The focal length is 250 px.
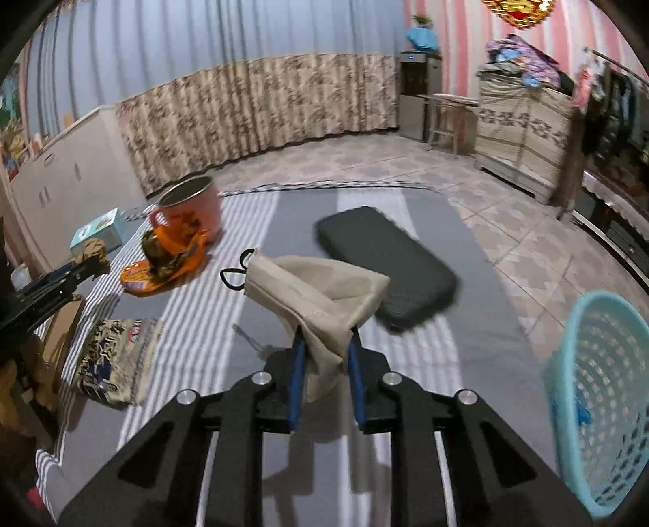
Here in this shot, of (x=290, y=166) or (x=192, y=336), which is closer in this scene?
(x=192, y=336)

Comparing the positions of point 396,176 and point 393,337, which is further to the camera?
point 396,176

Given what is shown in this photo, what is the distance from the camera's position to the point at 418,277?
0.659 ft

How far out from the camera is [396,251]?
0.745 ft

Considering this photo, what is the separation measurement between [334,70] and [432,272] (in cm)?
258.7

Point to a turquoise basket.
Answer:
(600, 410)

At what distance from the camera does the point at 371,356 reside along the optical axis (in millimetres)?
90

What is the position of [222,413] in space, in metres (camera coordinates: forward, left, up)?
(0.062, 0.032, -0.045)

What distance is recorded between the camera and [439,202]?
0.32 metres

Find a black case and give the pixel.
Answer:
(385, 267)

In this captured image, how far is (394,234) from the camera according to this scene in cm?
24.5

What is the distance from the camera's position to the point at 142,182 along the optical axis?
5.381 ft

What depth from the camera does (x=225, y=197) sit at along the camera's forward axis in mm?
373

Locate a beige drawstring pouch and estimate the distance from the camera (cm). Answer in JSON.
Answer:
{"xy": [320, 295], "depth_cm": 11.6}

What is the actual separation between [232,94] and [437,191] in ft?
6.99

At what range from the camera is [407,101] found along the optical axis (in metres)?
2.14

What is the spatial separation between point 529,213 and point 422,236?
1525 mm

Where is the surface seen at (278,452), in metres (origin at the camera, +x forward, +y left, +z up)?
(0.120, 0.029, -0.115)

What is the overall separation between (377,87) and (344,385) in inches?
113.97

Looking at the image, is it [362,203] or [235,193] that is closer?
[362,203]
